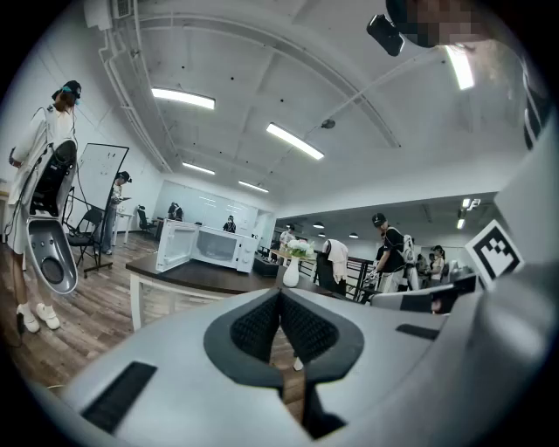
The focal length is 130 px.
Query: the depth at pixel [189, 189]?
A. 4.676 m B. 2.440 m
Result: A
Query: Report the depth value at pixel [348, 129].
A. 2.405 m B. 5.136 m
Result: A
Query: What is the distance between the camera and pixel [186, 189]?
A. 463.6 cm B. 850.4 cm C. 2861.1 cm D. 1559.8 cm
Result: A
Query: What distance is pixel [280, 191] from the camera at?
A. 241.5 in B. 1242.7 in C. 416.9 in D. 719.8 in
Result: A
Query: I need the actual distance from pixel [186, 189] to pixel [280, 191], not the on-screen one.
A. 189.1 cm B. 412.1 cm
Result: B
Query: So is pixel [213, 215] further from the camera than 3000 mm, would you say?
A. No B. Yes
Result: B
